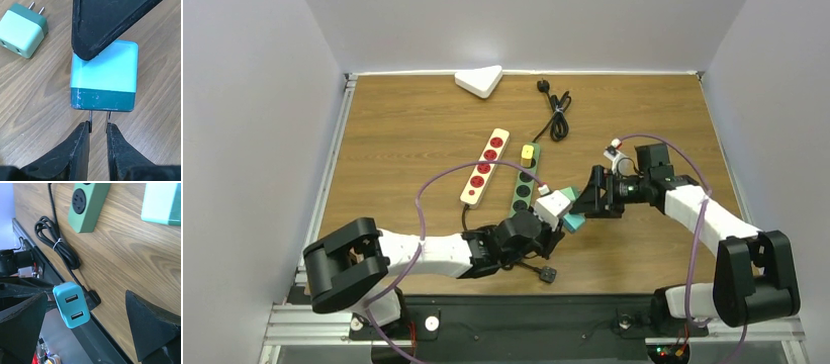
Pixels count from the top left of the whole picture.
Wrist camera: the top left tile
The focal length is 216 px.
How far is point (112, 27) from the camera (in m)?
0.102
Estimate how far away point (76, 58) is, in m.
0.126
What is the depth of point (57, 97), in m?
0.238
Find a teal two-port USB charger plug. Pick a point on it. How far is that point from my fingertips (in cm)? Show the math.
Where the fingertips would meet: pixel (98, 127), depth: about 14.9 cm
Teal two-port USB charger plug: pixel (105, 76), depth: about 12.8 cm
Ahead = object depth - fingertip depth = 12.8 - 14.9 = -2.1 cm
Right of the fingertips: about 0.5 cm
Down from the fingertips: about -3.3 cm
Distance = sqrt(ahead^2 + right^2 + down^2) = sqrt((-2.1)^2 + 0.5^2 + (-3.3)^2) = 3.9 cm
